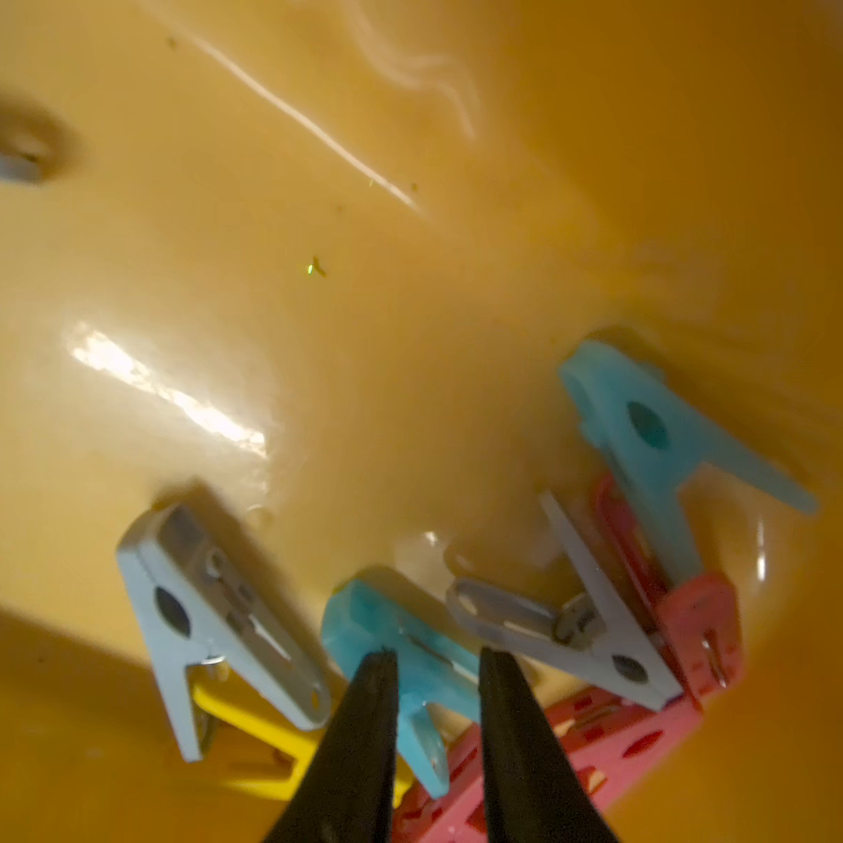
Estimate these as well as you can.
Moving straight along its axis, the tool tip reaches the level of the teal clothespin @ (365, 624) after 0.7cm.
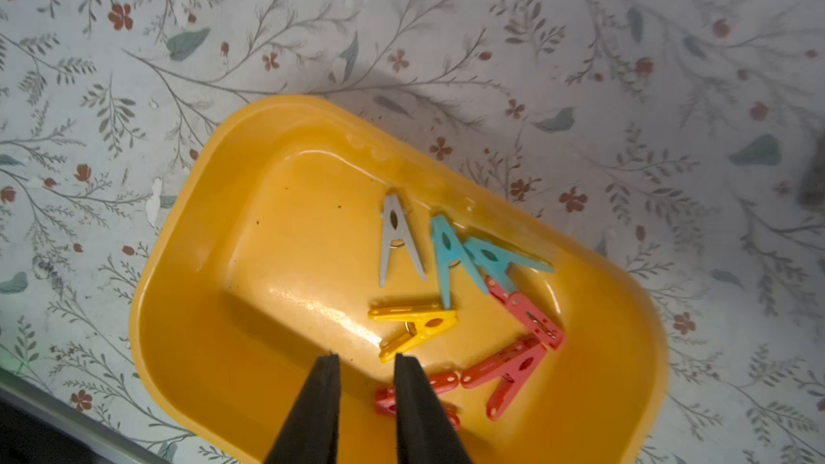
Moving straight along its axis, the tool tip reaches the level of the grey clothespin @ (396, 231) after 11.4cm.
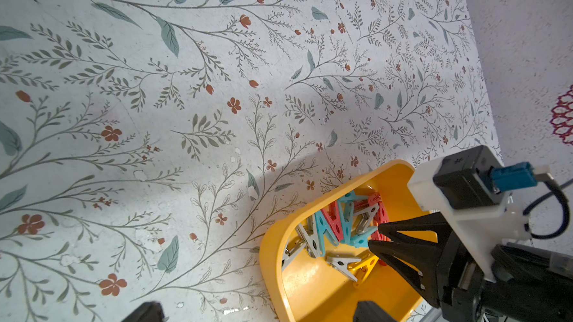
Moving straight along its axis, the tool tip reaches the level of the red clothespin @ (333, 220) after 17.9cm.
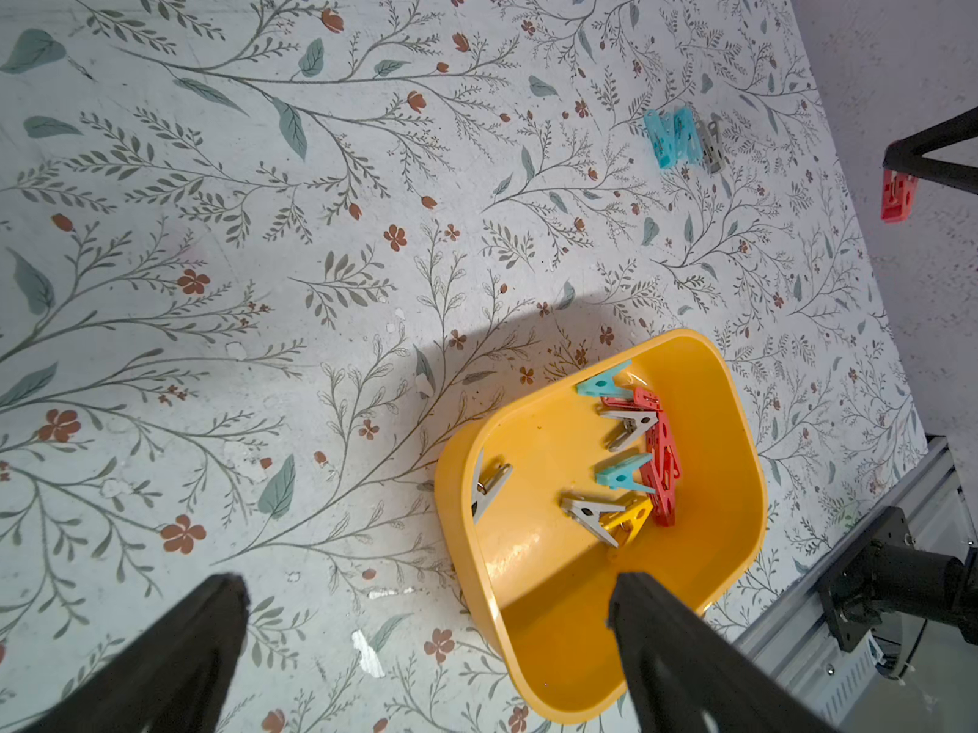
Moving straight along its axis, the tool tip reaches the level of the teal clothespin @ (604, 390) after 22.7cm.
